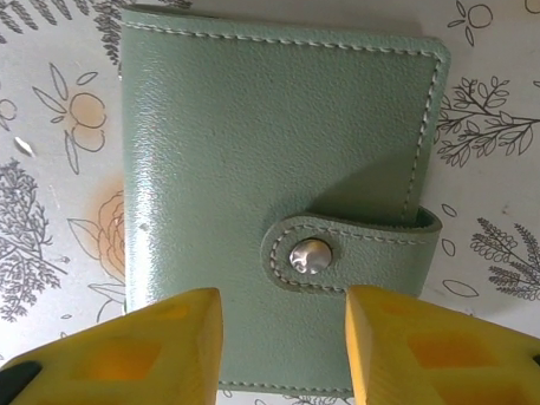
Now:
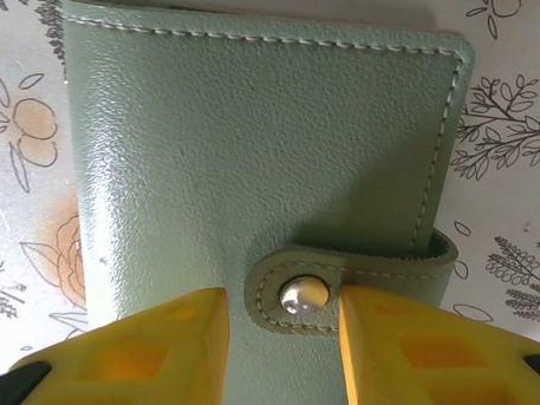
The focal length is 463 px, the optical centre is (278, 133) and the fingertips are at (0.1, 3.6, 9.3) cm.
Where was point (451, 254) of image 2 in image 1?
[436, 226]
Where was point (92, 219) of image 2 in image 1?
[136, 190]
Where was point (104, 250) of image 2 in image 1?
[145, 217]
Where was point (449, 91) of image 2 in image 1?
[430, 85]
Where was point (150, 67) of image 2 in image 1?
[191, 63]
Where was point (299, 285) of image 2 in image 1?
[307, 248]
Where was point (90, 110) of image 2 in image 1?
[140, 98]
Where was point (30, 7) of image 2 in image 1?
[90, 17]
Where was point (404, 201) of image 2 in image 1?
[395, 178]
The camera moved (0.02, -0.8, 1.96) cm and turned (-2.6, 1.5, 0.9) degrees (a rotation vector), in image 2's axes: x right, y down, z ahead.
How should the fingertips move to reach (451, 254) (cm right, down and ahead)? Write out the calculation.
In image 1: (436, 226)
Lens distortion: small
With the camera's turn undone = (436, 226) rotated by (2.6, -1.5, -0.9) degrees = (423, 201)
Disparity in y = 201 - 254 = -53 px
Pixels from centre = 201 - 133 = 68 px
Depth = (focal length × move down - pixels from centre × move ahead) / disparity = (463 × (-0.8) - 68 × 1.96) / (-53) = (-370.4 - 133.28) / (-53) = -503.68 / (-53) = 9.5 cm
Right of the camera = (x - centre x) × depth / focal length = (451 - 278) × 9.5 / 463 = 3.5 cm
Down from the camera = (y - centre y) × depth / focal length = (254 - 133) × 9.5 / 463 = 2.5 cm
From the fingertips = (right, down, depth) - fingertips = (3.5, 2.5, 9.5) - (0.1, 3.6, 9.3) = (3.4, -1.1, 0.2) cm
Between the fingers? maybe
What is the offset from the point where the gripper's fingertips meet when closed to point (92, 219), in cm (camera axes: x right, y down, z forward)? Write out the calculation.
In image 1: (136, 190)
Lens distortion: small
With the camera's turn undone = (136, 190) rotated by (2.6, -1.5, -0.9) degrees = (124, 171)
Disparity in y = 171 - 219 = -48 px
Pixels from centre = 171 - 133 = 38 px
Depth = (focal length × move down - pixels from centre × move ahead) / disparity = (463 × (-0.8) - 38 × 1.96) / (-48) = (-370.4 - 74.48) / (-48) = -444.88 / (-48) = 9.3 cm
Right of the camera = (x - centre x) × depth / focal length = (92 - 278) × 9.3 / 463 = -3.7 cm
Down from the camera = (y - centre y) × depth / focal length = (219 - 133) × 9.3 / 463 = 1.7 cm
From the fingertips = (right, down, depth) - fingertips = (-3.7, 1.7, 9.3) - (0.1, 3.6, 9.3) = (-3.8, -1.9, 0.0) cm
Between the fingers? maybe
